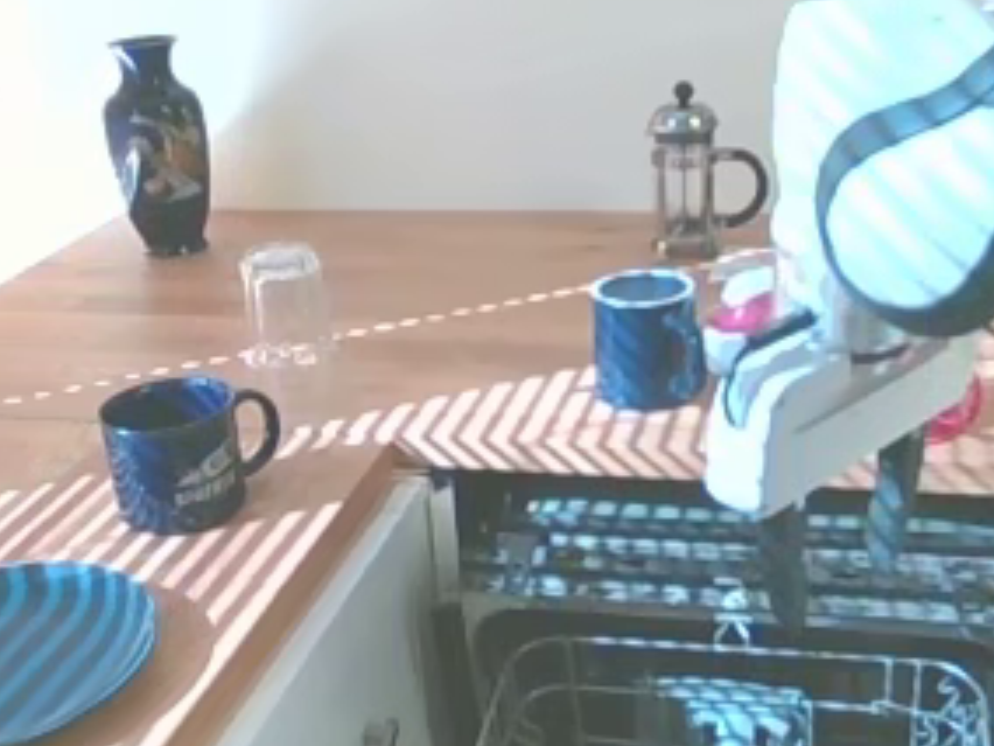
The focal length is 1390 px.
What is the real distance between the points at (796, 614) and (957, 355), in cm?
17.4
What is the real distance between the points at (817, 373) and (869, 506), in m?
0.159
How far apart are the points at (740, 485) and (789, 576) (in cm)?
9.1
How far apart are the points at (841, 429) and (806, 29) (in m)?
0.209
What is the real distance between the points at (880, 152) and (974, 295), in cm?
6.9
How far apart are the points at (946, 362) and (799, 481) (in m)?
0.133
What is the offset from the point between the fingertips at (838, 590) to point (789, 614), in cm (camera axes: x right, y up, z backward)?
-3.6, -0.9, 3.2
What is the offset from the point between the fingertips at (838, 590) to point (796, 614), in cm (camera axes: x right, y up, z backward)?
-3.3, -0.8, 3.7
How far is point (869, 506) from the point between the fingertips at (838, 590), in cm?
5.5
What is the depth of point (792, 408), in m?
0.703
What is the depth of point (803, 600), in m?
0.776
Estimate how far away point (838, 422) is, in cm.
73.4
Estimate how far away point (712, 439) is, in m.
0.714
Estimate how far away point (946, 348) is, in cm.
78.6
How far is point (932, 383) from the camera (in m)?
0.786
